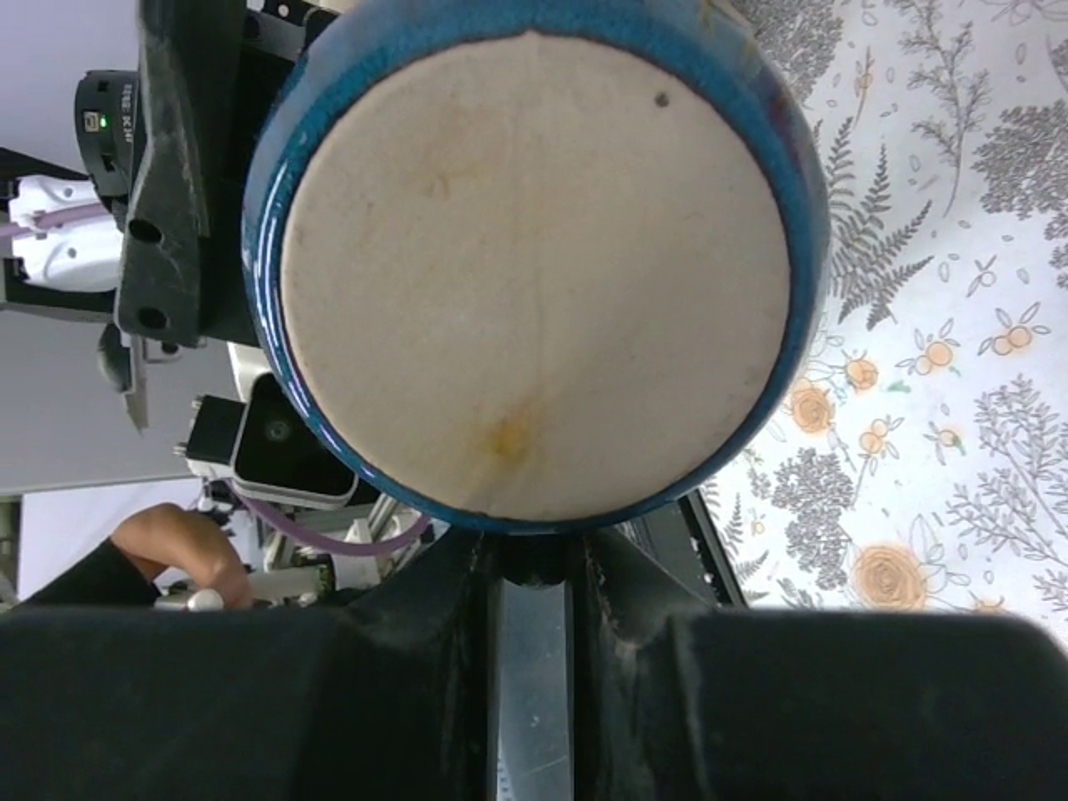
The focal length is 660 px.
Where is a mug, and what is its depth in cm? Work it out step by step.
Position in the image: (536, 232)
Edges: (246, 267), (823, 267)
Apparent size = 823 - 246 = 577 px
Actual size: about 7.8 cm
Distance = focal length * actual size / apparent size = 660 * 7.8 / 577 = 8.9 cm
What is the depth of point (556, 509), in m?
0.10
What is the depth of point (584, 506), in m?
0.10
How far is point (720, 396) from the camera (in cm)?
9.3
